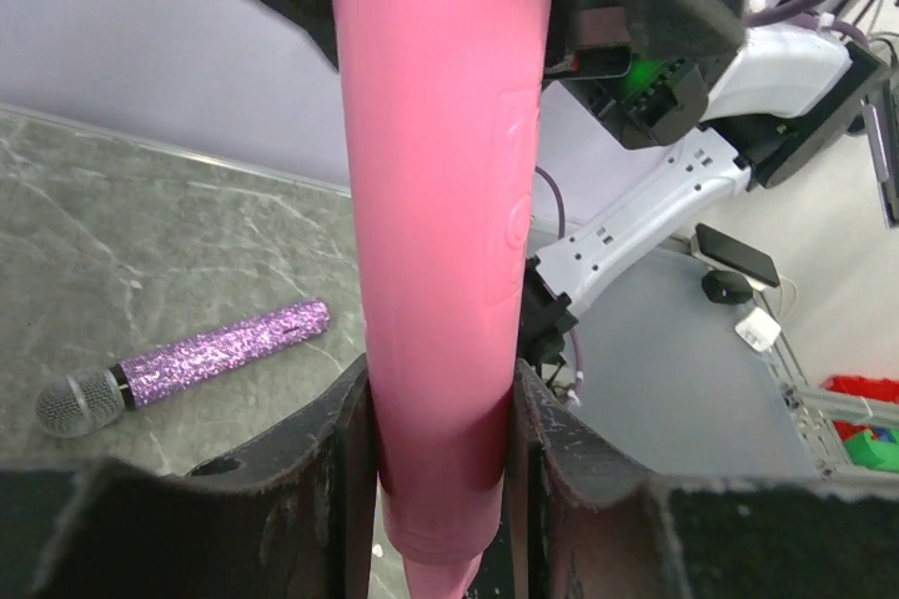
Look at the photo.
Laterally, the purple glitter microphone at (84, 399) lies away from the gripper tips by 27.8 centimeters to the left.
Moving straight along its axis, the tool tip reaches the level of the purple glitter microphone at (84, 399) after 10.8 centimeters.
